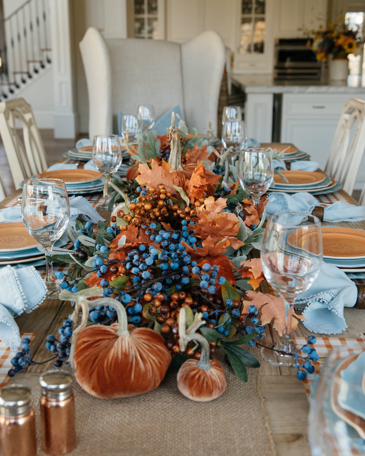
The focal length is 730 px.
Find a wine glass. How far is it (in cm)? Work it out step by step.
Position in the image: (290, 269)
Edge pixels: (281, 365), (295, 213)
Size in pixels = √((295 − 281)² + (365 − 213)²) = 153 px
Real size ≈ 24.3 cm
Depth = focal length × real size ÷ size in pixels = 730 × 24.3 ÷ 153 = 115.9 cm
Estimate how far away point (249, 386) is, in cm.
110.4
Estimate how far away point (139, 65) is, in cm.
438.2
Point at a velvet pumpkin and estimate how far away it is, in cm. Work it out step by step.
Position in the image: (114, 351)
Edge pixels: (60, 293), (150, 390)
Size in pixels = √((150 − 60)² + (390 − 293)²) = 132 px
Real size ≈ 19.1 cm
Depth = focal length × real size ÷ size in pixels = 730 × 19.1 ÷ 132 = 105.6 cm
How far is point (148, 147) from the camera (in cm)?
212.8
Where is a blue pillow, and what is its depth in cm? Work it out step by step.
Position in the image: (159, 121)
Edge pixels: (117, 127), (183, 117)
Size in pixels = √((183 − 117)² + (127 − 117)²) = 67 px
Real size ≈ 32.1 cm
Depth = focal length × real size ÷ size in pixels = 730 × 32.1 ÷ 67 = 349.7 cm
